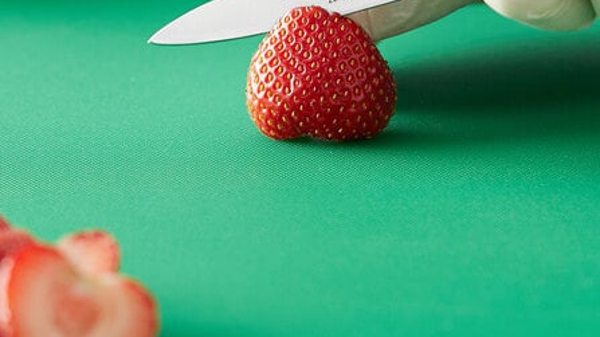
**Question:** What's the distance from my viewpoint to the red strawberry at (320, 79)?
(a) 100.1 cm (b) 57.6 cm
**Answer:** (b)

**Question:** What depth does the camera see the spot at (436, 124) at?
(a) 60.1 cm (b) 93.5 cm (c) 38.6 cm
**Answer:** (a)

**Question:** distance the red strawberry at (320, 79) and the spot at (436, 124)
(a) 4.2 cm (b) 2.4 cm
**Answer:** (a)

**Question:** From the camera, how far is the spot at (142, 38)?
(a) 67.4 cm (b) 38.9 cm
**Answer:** (a)

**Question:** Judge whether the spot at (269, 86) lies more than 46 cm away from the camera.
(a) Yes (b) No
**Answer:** (a)

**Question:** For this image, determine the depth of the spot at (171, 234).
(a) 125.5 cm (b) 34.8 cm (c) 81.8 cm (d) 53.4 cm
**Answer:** (d)

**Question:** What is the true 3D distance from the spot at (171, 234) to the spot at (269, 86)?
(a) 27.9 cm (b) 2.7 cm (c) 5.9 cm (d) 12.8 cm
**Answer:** (c)

